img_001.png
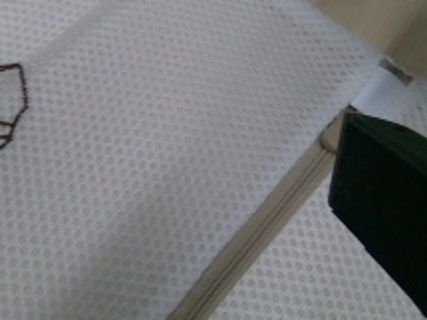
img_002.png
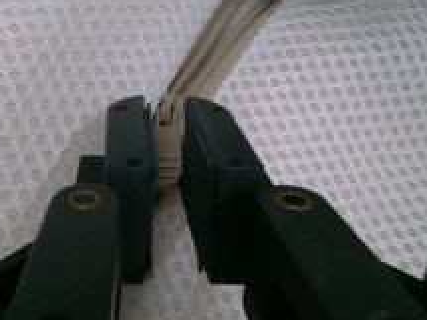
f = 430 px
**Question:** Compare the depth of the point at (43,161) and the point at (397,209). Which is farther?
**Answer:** point at (397,209)

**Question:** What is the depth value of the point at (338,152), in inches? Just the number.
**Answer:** 5.4

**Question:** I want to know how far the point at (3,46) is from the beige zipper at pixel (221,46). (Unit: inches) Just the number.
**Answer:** 2.5

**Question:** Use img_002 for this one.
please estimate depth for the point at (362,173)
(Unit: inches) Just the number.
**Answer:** 5.4

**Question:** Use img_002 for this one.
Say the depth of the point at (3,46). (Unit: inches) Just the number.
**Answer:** 4.3

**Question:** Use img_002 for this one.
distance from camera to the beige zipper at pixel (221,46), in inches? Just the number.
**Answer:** 5.2

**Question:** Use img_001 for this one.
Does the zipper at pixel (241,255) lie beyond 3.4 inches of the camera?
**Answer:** yes

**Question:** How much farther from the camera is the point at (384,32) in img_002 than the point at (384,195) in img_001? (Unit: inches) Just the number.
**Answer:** 2.2

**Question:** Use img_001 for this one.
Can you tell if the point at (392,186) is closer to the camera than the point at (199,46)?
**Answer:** yes

